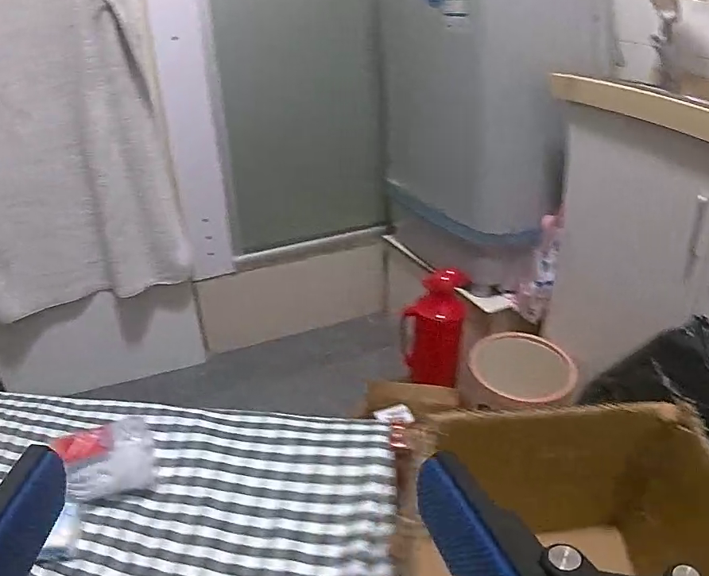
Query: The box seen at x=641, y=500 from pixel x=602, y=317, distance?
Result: 622mm
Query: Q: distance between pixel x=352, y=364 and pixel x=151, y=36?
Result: 1013mm
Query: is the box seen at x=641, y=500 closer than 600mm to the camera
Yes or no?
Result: Yes
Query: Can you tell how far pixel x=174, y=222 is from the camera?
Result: 1143mm
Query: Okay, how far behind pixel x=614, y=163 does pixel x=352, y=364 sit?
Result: 587mm
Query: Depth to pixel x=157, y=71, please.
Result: 1024mm
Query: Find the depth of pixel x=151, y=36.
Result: 980mm
